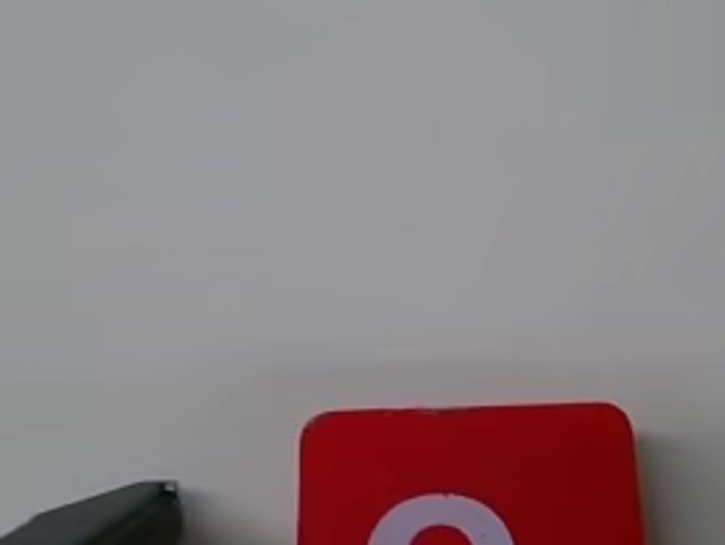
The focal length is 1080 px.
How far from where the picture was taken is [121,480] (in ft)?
0.347

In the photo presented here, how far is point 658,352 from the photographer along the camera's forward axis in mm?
109

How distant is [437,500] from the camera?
3.70 inches

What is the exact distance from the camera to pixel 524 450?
0.096 meters

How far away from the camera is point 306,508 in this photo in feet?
0.310

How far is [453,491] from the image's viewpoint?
94 millimetres

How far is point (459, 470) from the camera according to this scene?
9.5cm

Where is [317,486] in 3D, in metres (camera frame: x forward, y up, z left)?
(0.096, -0.019, 0.004)

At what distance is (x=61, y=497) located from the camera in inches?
4.13

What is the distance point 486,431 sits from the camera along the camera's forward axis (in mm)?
97
